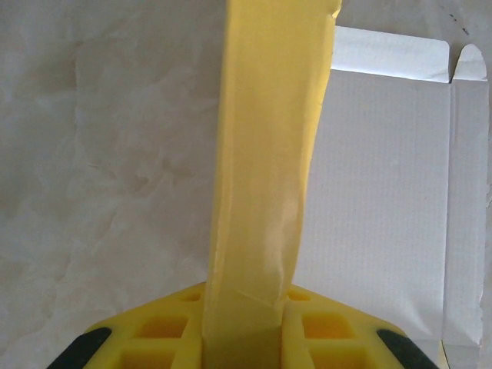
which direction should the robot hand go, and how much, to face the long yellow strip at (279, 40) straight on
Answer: Right: 0.007 m and up: 0.072 m.
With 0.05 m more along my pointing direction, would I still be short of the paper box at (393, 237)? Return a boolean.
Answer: True
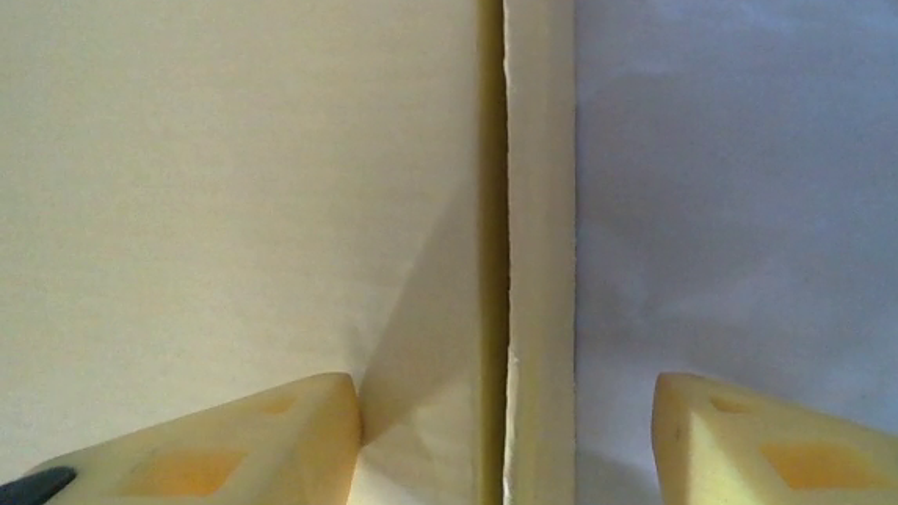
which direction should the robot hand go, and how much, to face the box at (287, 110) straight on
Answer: Left: 0.036 m and up: 0.037 m.
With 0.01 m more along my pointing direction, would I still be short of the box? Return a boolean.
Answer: True
